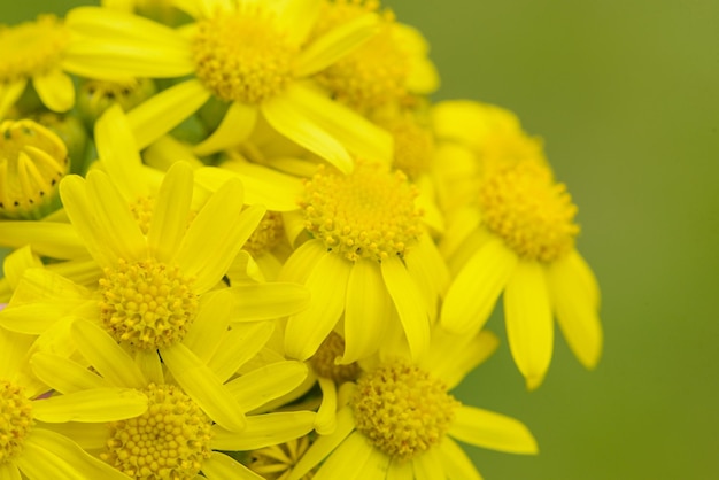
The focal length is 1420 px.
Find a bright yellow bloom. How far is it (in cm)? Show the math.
Position in the image: (518, 256)
Endpoints: (470, 105), (543, 378)
Span in the image = √((543 − 470)² + (378 − 105)²) = 283 px
Real span ≈ 1.9 cm
Depth = focal length × real span / span in the image = 1420 × 1.9 / 283 = 9.5 cm
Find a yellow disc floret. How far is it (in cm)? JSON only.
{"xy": [362, 211], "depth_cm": 8.8}
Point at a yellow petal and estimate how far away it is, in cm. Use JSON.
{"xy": [530, 322], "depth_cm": 9.4}
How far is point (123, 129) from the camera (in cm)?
8.8
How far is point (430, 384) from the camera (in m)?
0.089
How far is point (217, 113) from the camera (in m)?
0.093
